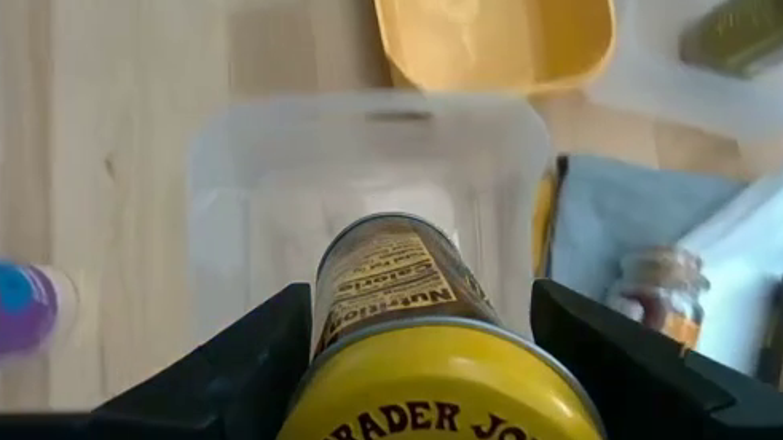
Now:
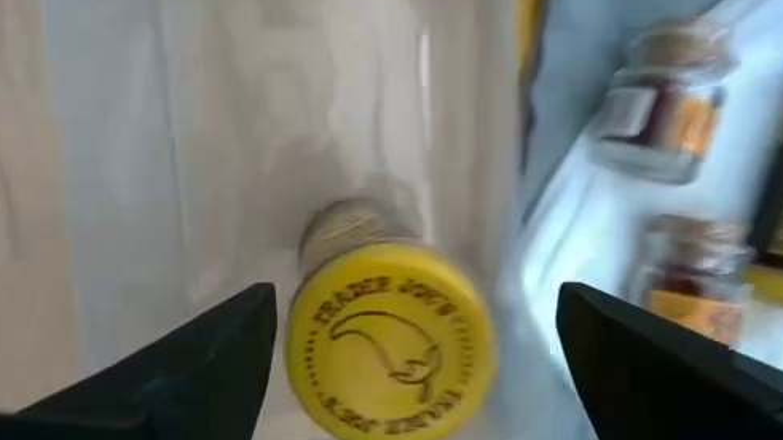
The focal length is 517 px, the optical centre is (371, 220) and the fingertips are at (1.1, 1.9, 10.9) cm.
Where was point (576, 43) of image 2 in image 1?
[578, 259]
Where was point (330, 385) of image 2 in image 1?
out of view
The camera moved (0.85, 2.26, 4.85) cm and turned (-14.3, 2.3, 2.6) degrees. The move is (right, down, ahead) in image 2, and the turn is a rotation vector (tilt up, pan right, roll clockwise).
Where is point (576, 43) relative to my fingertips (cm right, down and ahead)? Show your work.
In image 1: (578, 259)
Lens distortion: small
With the camera's turn undone = (578, 259) rotated by (14.3, -2.3, -2.6) degrees = (556, 120)
Parallax in y = 120 - 43 = 77 px
Pixels from centre = 120 - 220 = -100 px
Depth = (focal length * move down - pixels from centre * move ahead) / parallax = (517 * 2.26 - (-100) * 4.85) / 77 = (1168.42 - (-485)) / 77 = 1653.42 / 77 = 21.5 cm
Right of the camera = (x - centre x) * depth / focal length = (576 - 371) * 21.5 / 517 = 8.5 cm
Down from the camera = (y - centre y) * depth / focal length = (43 - 220) * 21.5 / 517 = -7.4 cm
From the fingertips = (right, down, depth) - fingertips = (8.5, -7.4, 21.5) - (1.1, 1.9, 10.9) = (7.4, -9.3, 10.6) cm
If I closed now, would that point be between the fingertips? no
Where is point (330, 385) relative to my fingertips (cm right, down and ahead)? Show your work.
In image 1: out of view, so can't triangulate
Depth: about 11.4 cm
Right of the camera = (x - centre x) * depth / focal length = (330 - 371) * 11.4 / 517 = -0.9 cm
Down from the camera = (y - centre y) * depth / focal length = (385 - 220) * 11.4 / 517 = 3.6 cm
From the fingertips = (right, down, depth) - fingertips = (-0.9, 3.6, 11.4) - (1.1, 1.9, 10.9) = (-2.0, 1.7, 0.5) cm
If I closed now, would that point be between the fingertips? no
